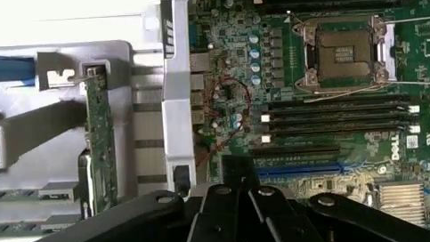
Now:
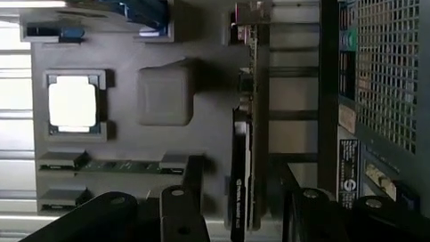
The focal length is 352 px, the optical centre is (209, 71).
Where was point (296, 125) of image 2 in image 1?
[158, 151]
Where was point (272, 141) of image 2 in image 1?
[140, 165]
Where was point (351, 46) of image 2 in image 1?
hidden
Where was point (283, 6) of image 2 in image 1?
[143, 53]
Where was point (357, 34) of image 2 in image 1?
hidden
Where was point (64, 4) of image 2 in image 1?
out of view
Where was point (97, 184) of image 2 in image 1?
out of view
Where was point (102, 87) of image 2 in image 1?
out of view
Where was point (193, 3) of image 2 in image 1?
[65, 54]
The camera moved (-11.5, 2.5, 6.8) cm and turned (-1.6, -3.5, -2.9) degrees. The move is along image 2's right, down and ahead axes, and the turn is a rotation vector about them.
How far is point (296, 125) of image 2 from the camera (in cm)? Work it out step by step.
Match in image 1: (158, 151)
Lens distortion: small
With the camera's turn undone = (158, 151) rotated by (1.6, 3.5, 2.9) degrees = (176, 138)
Shift in x = 176 - 296 = -120 px
Pixels from centre = 176 - 209 = -33 px
Depth = (focal length × move right - pixels from centre × move ahead) / shift = (352 × (-11.5) - (-33) × 6.8) / (-120) = (-4048 - (-224.4)) / (-120) = -3823.6 / (-120) = 31.9 cm
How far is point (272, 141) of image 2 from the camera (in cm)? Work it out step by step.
Match in image 1: (140, 165)
Lens distortion: small
With the camera's turn undone = (140, 165) rotated by (1.6, 3.5, 2.9) degrees = (158, 151)
Shift in x = 158 - 272 = -114 px
Pixels from centre = 158 - 209 = -51 px
Depth = (focal length × move right - pixels from centre × move ahead) / shift = (352 × (-11.5) - (-51) × 6.8) / (-114) = (-4048 - (-346.8)) / (-114) = -3701.2 / (-114) = 32.5 cm
